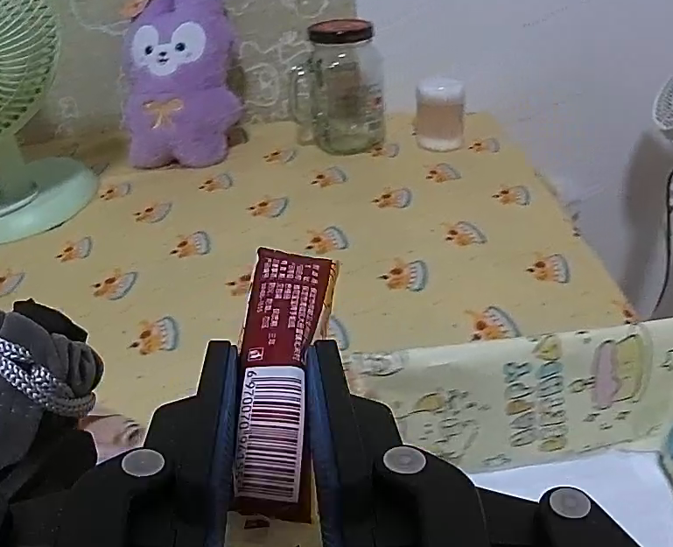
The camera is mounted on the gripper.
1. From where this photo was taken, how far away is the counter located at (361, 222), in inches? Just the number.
18.7
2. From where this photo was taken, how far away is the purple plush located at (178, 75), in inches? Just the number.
21.2
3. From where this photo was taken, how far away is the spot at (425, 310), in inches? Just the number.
15.0
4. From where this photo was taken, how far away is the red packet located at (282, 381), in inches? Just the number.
4.5
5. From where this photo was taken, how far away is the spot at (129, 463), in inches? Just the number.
3.0
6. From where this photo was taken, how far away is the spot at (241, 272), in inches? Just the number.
16.9
